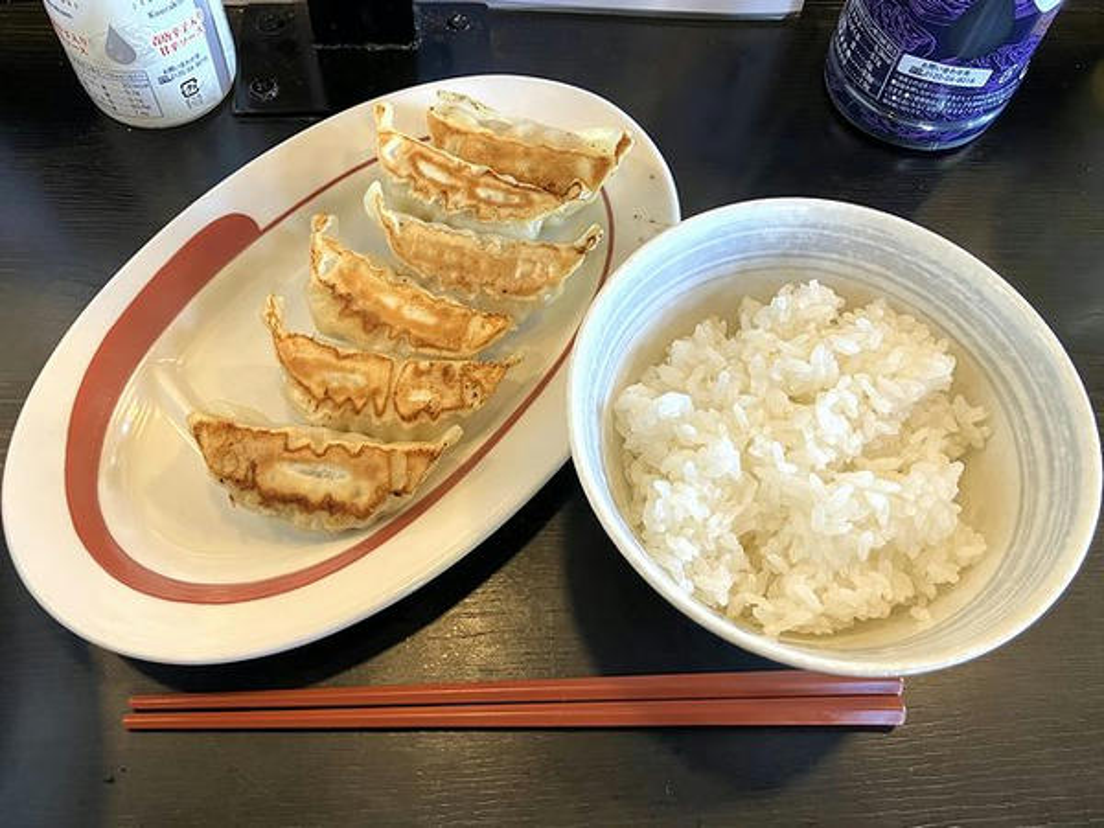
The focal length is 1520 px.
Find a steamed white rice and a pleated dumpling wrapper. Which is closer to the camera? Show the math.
Steamed white rice: at (803, 462), depth ≈ 41.2 cm
Pleated dumpling wrapper: at (313, 470), depth ≈ 45.8 cm
Comparison: 41.2 < 45.8
Closer to the camera: steamed white rice
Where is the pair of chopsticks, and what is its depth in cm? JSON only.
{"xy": [549, 703], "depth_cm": 43.6}
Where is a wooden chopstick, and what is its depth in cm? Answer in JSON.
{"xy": [543, 713], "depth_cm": 43.4}
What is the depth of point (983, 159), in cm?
55.5
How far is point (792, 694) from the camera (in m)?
0.43
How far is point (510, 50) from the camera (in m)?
0.57
